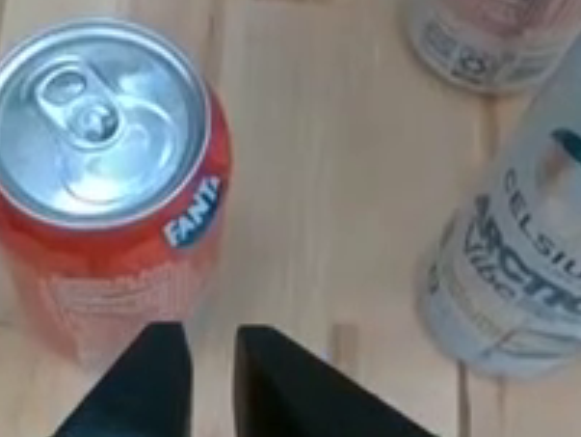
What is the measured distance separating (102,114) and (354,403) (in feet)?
0.469

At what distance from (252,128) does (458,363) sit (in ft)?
0.359

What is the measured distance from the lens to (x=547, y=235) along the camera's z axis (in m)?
0.233

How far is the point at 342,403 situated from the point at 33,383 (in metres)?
0.242

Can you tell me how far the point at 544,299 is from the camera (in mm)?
256

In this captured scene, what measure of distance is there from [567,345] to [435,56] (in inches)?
4.81

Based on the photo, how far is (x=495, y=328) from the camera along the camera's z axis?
0.286 meters

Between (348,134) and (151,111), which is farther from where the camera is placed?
(348,134)

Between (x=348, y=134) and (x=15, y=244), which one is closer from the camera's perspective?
(x=15, y=244)

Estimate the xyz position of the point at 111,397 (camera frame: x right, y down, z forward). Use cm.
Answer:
(-1.6, 1.6, 8.3)

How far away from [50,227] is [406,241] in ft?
0.543

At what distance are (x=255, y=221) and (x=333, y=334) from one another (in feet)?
0.158

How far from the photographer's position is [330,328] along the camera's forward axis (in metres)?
0.326

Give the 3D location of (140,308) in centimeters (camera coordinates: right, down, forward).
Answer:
(-4.0, 2.3, 24.3)

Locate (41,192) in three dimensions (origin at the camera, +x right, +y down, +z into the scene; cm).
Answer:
(-5.6, -0.6, 20.5)

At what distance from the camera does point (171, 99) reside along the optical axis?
217mm

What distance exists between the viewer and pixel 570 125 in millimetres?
208

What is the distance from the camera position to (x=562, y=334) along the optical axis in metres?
0.271

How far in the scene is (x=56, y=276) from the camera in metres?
0.217

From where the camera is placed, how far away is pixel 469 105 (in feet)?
1.195
